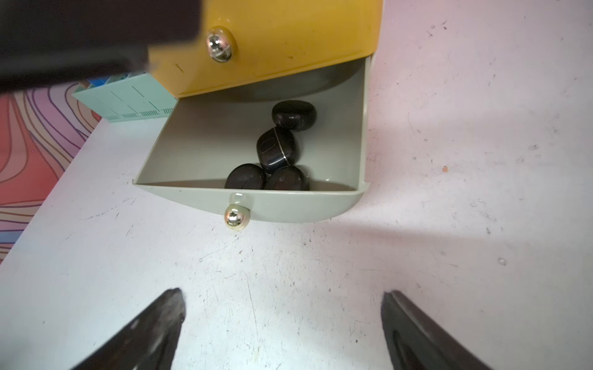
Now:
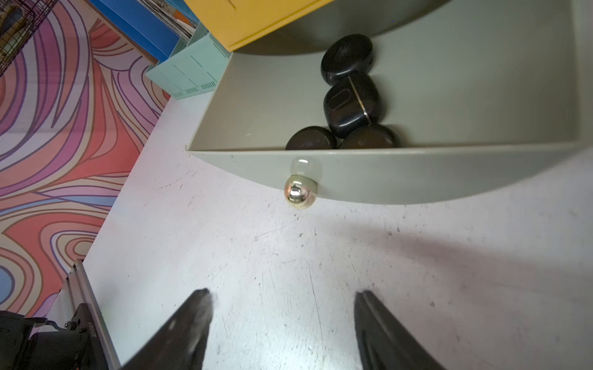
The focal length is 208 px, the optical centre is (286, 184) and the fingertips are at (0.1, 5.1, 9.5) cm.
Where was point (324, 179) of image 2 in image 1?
[255, 207]
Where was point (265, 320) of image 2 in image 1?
[209, 331]
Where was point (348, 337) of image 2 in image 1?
[277, 327]
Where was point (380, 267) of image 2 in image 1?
[298, 269]
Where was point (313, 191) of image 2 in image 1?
[247, 215]
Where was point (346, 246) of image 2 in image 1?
[275, 257]
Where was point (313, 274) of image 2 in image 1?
[250, 283]
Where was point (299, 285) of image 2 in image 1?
[239, 294]
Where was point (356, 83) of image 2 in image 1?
[280, 135]
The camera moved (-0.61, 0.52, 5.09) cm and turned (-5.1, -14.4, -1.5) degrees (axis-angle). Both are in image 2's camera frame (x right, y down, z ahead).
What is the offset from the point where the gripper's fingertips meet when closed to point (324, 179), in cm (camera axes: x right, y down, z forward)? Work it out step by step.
Match in image 1: (255, 207)
Lens distortion: small
With the camera's turn undone = (255, 207) rotated by (5.1, 14.4, 1.5) degrees = (307, 188)
Shift in x = 307 - 324 = -17 px
Pixels from centre = 307 - 286 = 21 px
Depth = (focal length · move right - pixels from centre · move ahead) / shift = (208 · (-0.61) - 21 · 5.09) / (-17) = (-126.88 - 106.89) / (-17) = -233.77 / (-17) = 13.8 cm
Right of the camera = (x - centre x) · depth / focal length = (324 - 286) · 13.8 / 208 = 2.5 cm
Down from the camera = (y - centre y) · depth / focal length = (179 - 184) · 13.8 / 208 = -0.3 cm
Offset = (right, down, depth) - fingertips = (2.5, -0.3, 13.8) - (0.1, 5.1, 9.5) = (2.4, -5.4, 4.3) cm
Would the fingertips close on that exact spot? no
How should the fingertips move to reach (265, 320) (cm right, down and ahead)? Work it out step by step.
Match in image 1: (209, 331)
Lens distortion: small
With the camera's turn undone = (209, 331) rotated by (5.1, 14.4, 1.5) degrees = (264, 296)
Shift in y = 296 - 320 = -24 px
Pixels from centre = 296 - 184 = 112 px
Depth = (focal length · move down - pixels from centre · move ahead) / shift = (208 · 0.52 - 112 · 5.09) / (-24) = (108.16 - 570.08) / (-24) = -461.92 / (-24) = 19.2 cm
Right of the camera ≈ -1.9 cm
Down from the camera ≈ 11.7 cm
Offset = (right, down, depth) - fingertips = (-1.9, 11.7, 19.2) - (0.1, 5.1, 9.5) = (-2.0, 6.6, 9.7) cm
Would the fingertips close on that exact spot? no
